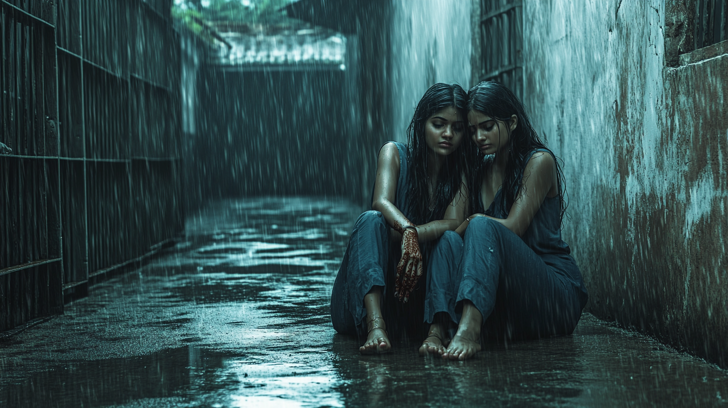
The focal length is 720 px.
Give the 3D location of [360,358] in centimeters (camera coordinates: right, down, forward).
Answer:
(-1, 68, 319)

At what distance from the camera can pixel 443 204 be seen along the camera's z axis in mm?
3723

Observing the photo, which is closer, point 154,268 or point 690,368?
point 690,368

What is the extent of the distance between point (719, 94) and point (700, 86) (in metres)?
0.18

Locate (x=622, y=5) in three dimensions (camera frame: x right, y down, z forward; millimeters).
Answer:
(1384, -1063, 3854)

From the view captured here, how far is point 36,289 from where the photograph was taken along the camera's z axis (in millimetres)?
4457

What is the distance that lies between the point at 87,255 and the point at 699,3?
469 cm

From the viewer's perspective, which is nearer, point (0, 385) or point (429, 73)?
point (0, 385)

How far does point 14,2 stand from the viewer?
4.34m

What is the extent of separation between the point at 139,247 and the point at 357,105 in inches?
471

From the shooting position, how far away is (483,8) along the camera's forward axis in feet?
23.2

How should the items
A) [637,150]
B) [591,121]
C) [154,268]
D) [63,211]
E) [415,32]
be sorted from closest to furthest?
1. [637,150]
2. [591,121]
3. [63,211]
4. [154,268]
5. [415,32]

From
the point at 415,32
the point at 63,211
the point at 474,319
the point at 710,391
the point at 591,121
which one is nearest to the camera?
the point at 710,391

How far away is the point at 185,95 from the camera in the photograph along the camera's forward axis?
16.7 meters

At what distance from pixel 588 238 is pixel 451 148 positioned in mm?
1320

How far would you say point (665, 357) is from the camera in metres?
3.12

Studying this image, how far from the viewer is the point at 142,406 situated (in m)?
2.54

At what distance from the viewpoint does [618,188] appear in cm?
389

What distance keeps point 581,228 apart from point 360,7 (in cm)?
1067

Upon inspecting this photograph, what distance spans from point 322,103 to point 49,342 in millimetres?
18895

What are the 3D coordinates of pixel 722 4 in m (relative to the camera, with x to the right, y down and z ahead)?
(1.54, -0.86, 3.10)

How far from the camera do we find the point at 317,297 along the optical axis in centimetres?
520
